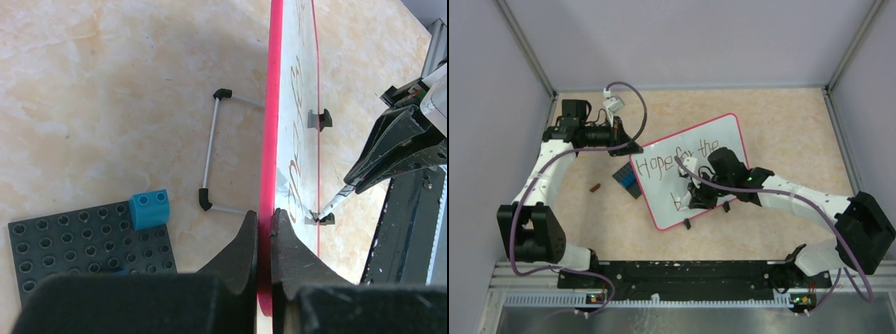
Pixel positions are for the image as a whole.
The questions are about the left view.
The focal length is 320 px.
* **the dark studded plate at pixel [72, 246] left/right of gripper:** left
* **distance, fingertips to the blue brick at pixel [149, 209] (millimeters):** 186
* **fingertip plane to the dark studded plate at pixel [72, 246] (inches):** 2
